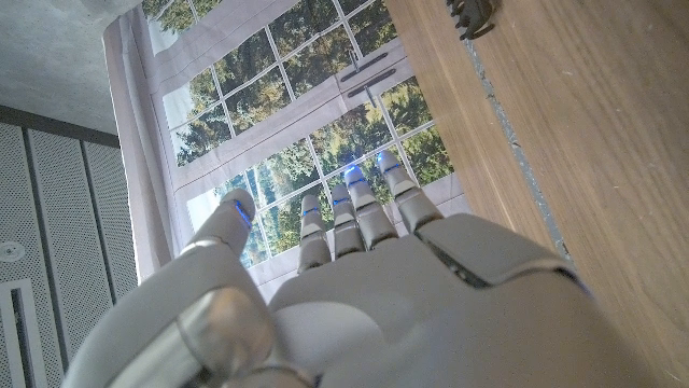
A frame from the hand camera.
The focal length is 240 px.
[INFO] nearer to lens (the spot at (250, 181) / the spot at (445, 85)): the spot at (445, 85)
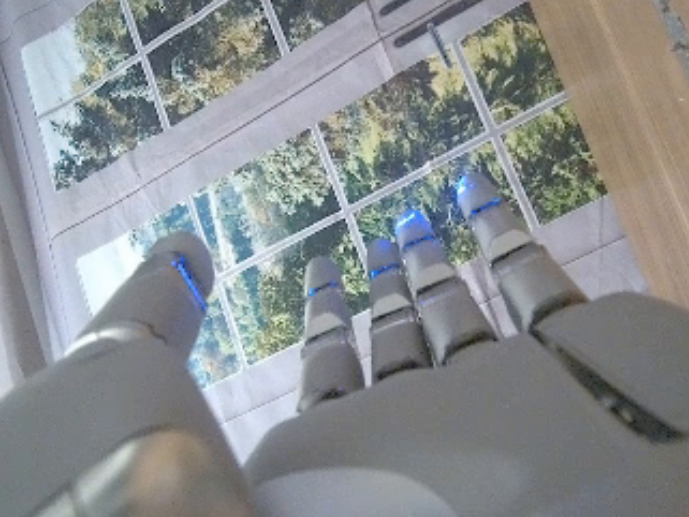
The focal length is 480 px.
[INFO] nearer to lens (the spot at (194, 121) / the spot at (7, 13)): the spot at (194, 121)
